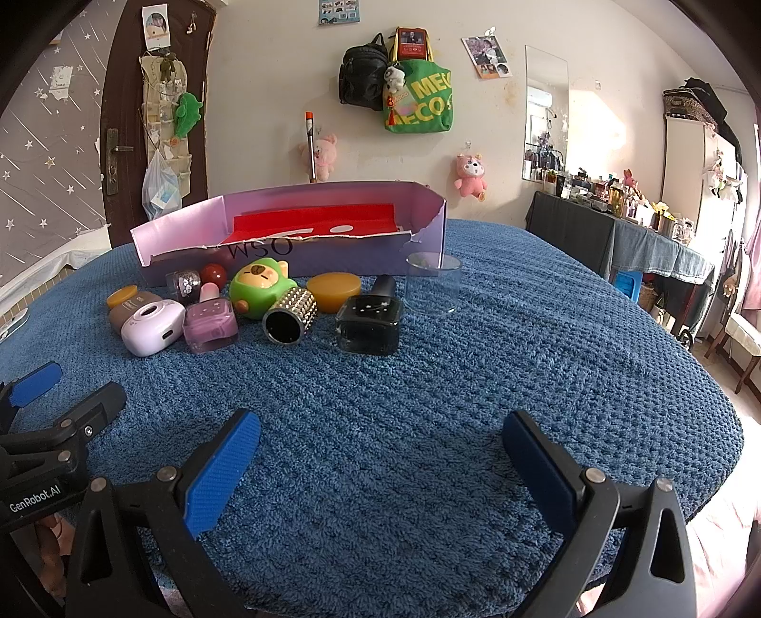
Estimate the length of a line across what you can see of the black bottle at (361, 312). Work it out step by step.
True size ~ 3.4 cm
Edges: (338, 310), (400, 317)
Apparent size = sqrt((400 - 338)**2 + (317 - 310)**2) = 62 px
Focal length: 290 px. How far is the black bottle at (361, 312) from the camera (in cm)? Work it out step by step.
Depth = focal length * true size / apparent size = 290 * 3.4 / 62 = 15.9 cm
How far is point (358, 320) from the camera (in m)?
0.151
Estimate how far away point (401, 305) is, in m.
0.167
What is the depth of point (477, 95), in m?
1.083
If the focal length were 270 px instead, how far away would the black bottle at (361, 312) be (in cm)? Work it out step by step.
Depth = focal length * true size / apparent size = 270 * 3.4 / 62 = 14.8 cm
